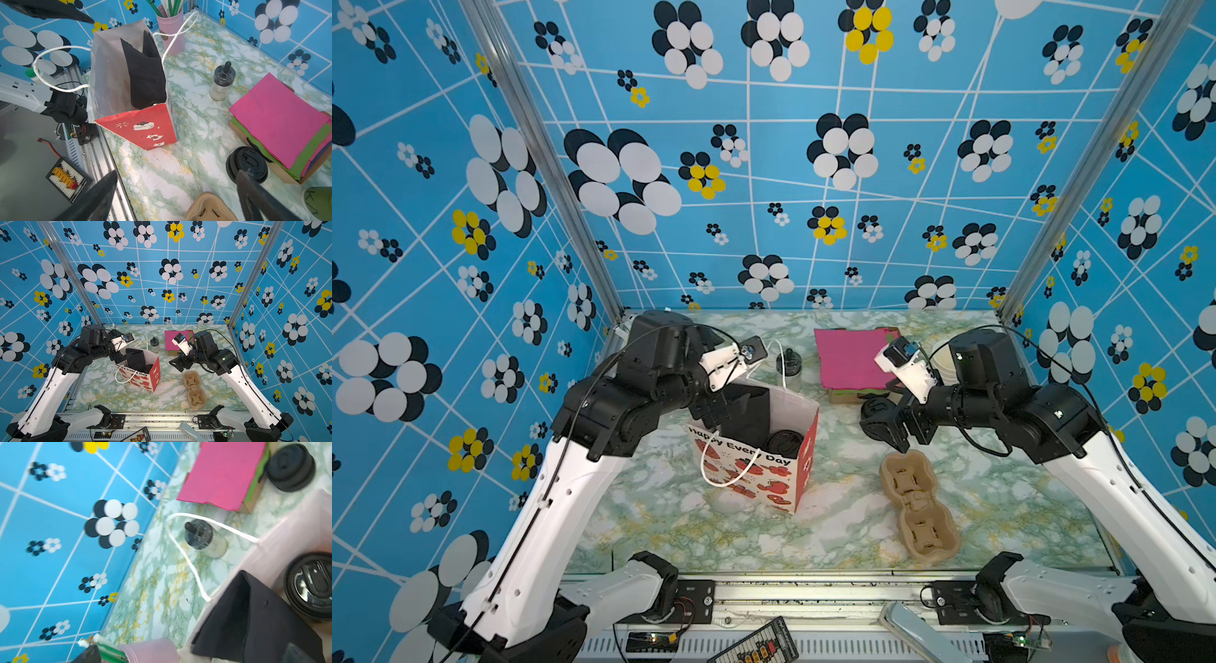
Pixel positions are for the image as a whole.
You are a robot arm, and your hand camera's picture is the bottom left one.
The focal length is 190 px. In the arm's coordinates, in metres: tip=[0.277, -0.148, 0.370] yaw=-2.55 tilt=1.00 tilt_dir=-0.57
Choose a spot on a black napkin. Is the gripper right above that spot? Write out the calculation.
Black napkin: at (253, 623)
Going straight down, the gripper lands at: (245, 645)
Offset right in the image ≈ 0.007 m
Offset up in the image ≈ 0.018 m
Image right, in the arm's axes = (cos(yaw), sin(yaw)) = (cos(-2.55), sin(-2.55)) = (-0.830, -0.558)
Image up, in the arm's axes = (-sin(yaw), cos(yaw)) = (0.558, -0.830)
Move = offset right · image right + offset up · image up = 0.007 · (-0.830, -0.558) + 0.018 · (0.558, -0.830) = (0.004, -0.019) m
Target = tip + move = (0.277, -0.148) + (0.004, -0.019) = (0.281, -0.167) m
Length of the move = √(0.004² + (-0.019)²) = 0.019 m
Lined up (within 0.02 m)? 0.019 < 0.02, so yes
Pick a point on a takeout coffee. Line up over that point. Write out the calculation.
Takeout coffee: at (322, 587)
Going straight down, the gripper lands at: (245, 645)
Offset right in the image ≈ 0.076 m
Offset up in the image ≈ 0.061 m
Image right, in the arm's axes = (cos(yaw), sin(yaw)) = (cos(-2.55), sin(-2.55)) = (-0.830, -0.558)
Image up, in the arm's axes = (-sin(yaw), cos(yaw)) = (0.558, -0.830)
Move = offset right · image right + offset up · image up = 0.076 · (-0.830, -0.558) + 0.061 · (0.558, -0.830) = (-0.029, -0.093) m
Target = tip + move = (0.277, -0.148) + (-0.029, -0.093) = (0.248, -0.241) m
Length of the move = √((-0.029)² + (-0.093)²) = 0.097 m
Lined up before the move (within 0.02 m)? 0.097 ≥ 0.02, so no
